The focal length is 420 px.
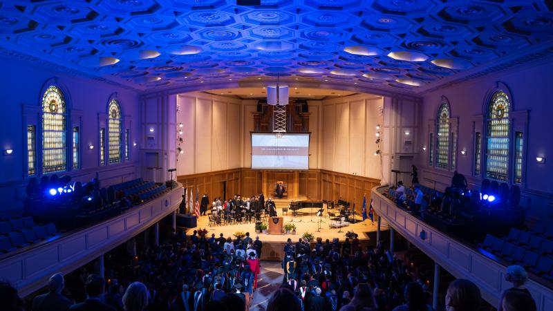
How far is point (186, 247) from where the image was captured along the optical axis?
16875 millimetres

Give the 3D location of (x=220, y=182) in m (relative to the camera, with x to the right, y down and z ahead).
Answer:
(-3.95, 1.86, 29.27)

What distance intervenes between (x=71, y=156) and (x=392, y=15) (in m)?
12.8

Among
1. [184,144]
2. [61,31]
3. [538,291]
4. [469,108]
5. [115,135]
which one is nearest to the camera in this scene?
[538,291]

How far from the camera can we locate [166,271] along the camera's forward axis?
12.9 m

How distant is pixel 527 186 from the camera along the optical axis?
1295 cm

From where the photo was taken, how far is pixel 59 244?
10.4 metres

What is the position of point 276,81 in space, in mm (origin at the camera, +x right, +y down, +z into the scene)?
(-19, -3978, 22359)

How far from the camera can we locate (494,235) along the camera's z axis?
37.3ft

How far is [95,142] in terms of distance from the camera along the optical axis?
1827cm

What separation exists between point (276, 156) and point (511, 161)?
17667 mm

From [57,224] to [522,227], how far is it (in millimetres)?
12978

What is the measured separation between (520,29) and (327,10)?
4785mm

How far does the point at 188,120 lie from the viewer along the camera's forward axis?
26250 mm

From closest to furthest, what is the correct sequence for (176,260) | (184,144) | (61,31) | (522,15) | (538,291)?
1. (538,291)
2. (522,15)
3. (61,31)
4. (176,260)
5. (184,144)

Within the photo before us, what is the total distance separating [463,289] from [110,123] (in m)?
19.5

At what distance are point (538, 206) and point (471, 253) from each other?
4031 millimetres

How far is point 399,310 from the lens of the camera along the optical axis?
11.6 feet

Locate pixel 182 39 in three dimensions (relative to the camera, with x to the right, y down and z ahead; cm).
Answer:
(-294, -364, 1313)

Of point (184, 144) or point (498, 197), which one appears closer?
point (498, 197)

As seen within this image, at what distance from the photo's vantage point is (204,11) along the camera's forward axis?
33.9 ft

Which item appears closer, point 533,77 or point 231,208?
point 533,77
